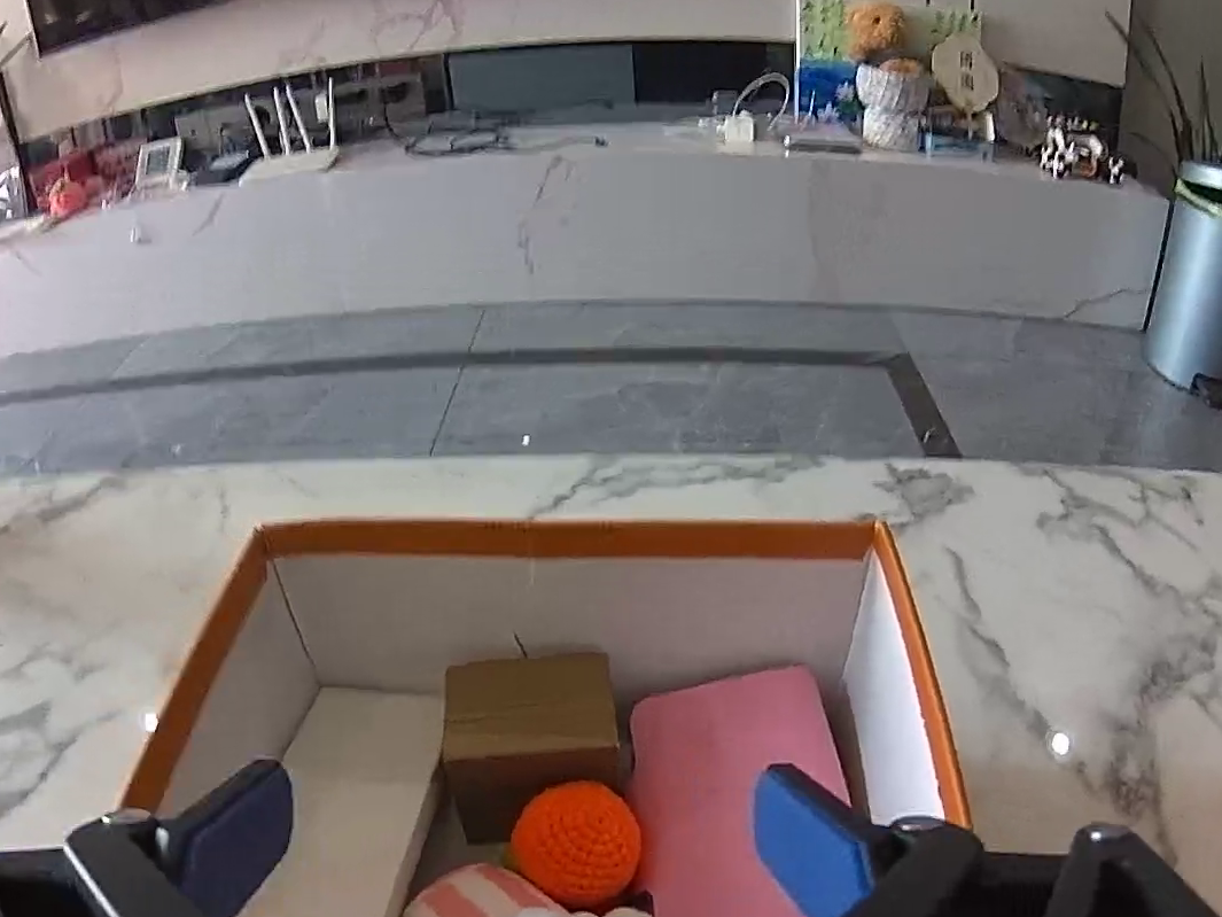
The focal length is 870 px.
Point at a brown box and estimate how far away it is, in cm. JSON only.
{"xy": [530, 725], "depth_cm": 27.8}
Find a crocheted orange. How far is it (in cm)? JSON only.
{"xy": [575, 845], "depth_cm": 25.5}
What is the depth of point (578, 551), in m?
0.276
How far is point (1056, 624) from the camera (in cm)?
36.0
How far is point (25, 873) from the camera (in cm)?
7.9
